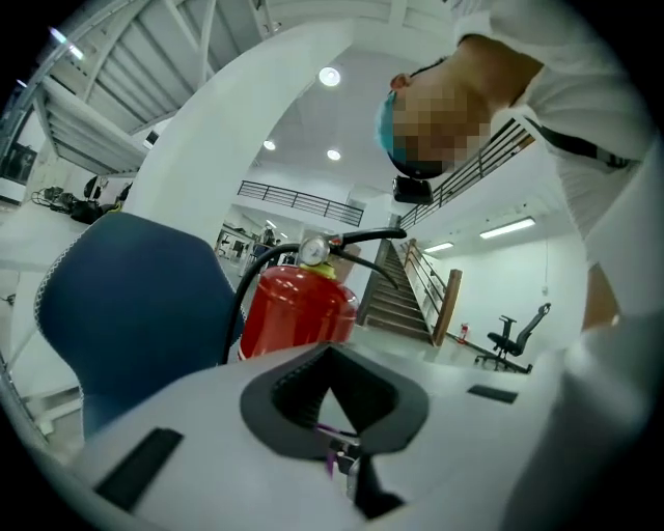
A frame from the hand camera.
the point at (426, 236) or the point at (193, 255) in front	the point at (193, 255)
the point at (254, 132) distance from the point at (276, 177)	23.3 feet
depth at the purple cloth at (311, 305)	no purple cloth visible
